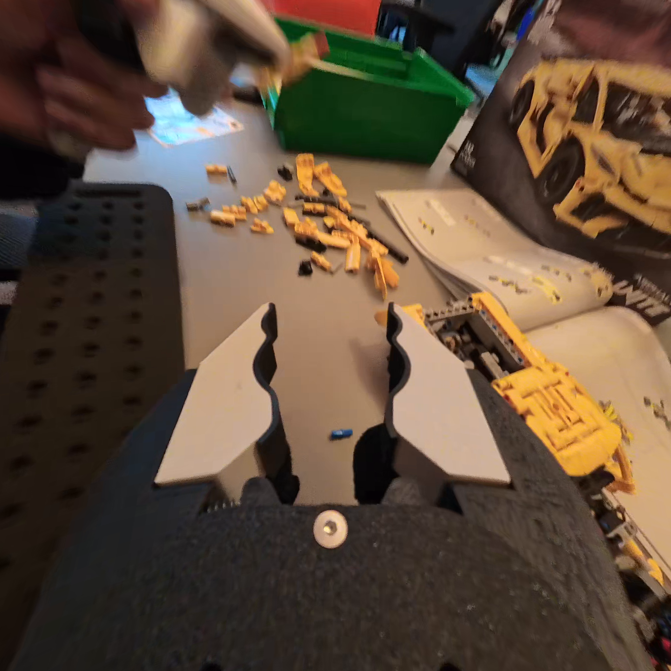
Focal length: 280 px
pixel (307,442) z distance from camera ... 19.6 cm.
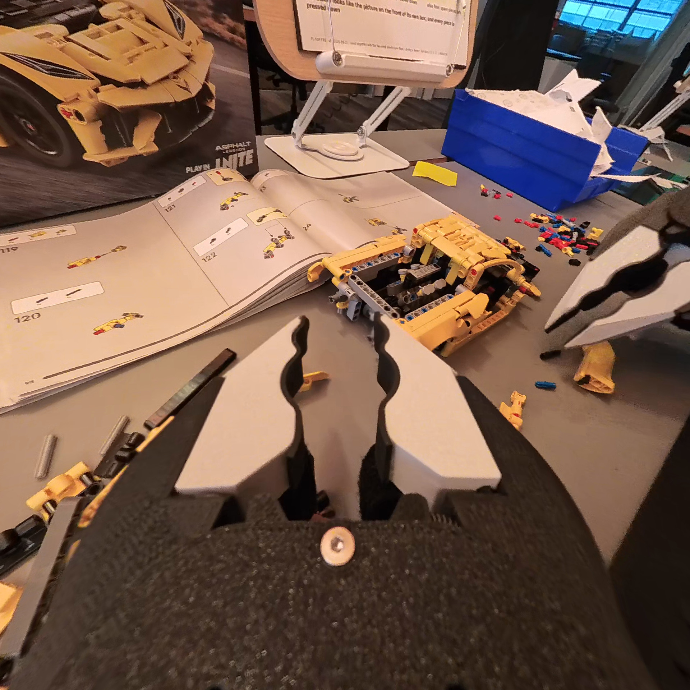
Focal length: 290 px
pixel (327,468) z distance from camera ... 17.7 cm.
